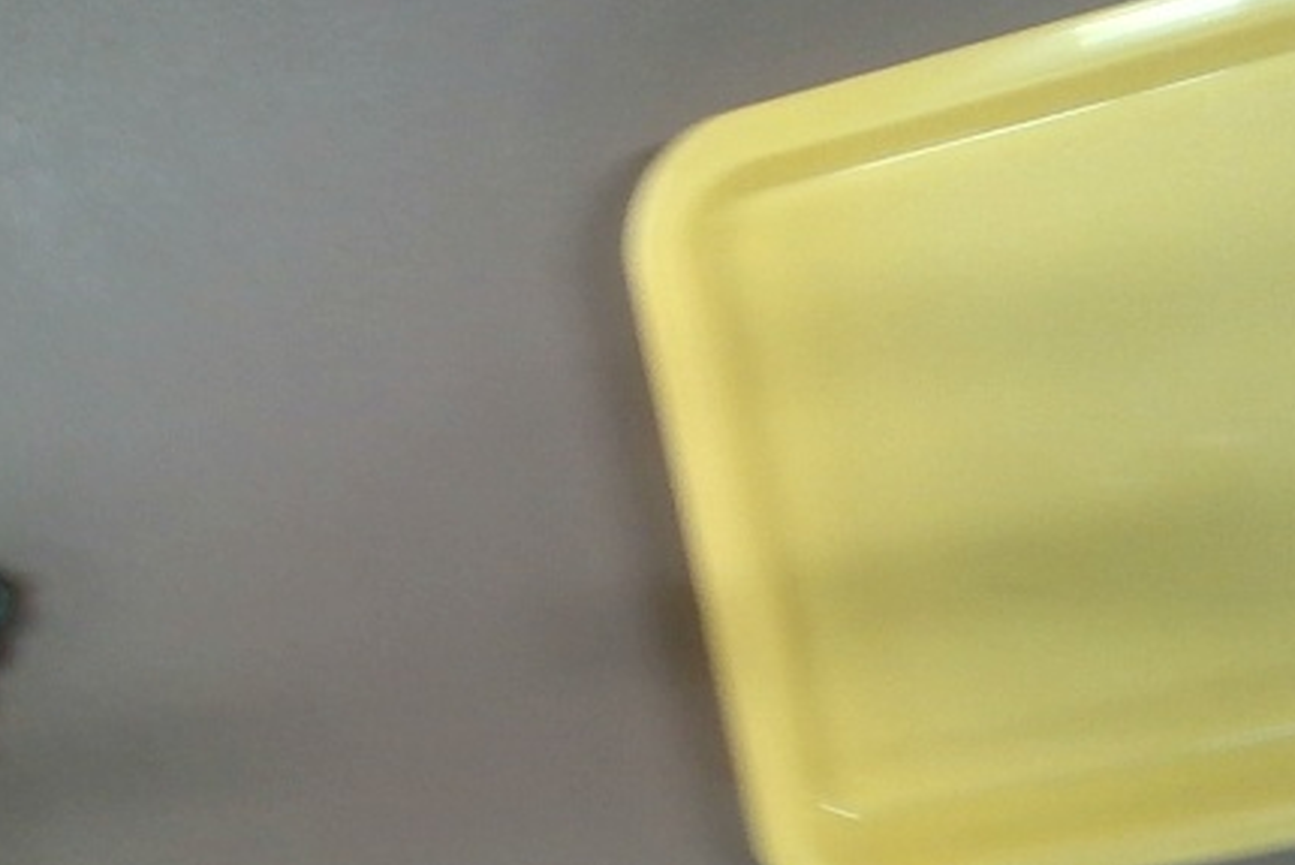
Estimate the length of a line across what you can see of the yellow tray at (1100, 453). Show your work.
Physical span ≈ 26.7 cm
Edge pixels: (1030, 30), (1192, 864)
Span in pixels = √((1192 - 1030)² + (864 - 30)²) = 850 px
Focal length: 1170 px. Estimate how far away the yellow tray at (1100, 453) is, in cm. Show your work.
Distance = focal length · physical span / span in pixels = 1170 · 26.7 / 850 = 36.8 cm
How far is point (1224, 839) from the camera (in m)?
0.38
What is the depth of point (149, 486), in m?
0.40
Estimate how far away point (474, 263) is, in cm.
36.6
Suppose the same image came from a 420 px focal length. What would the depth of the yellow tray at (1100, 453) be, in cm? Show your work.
Distance = focal length · physical span / span in pixels = 420 · 26.7 / 850 = 13.2 cm
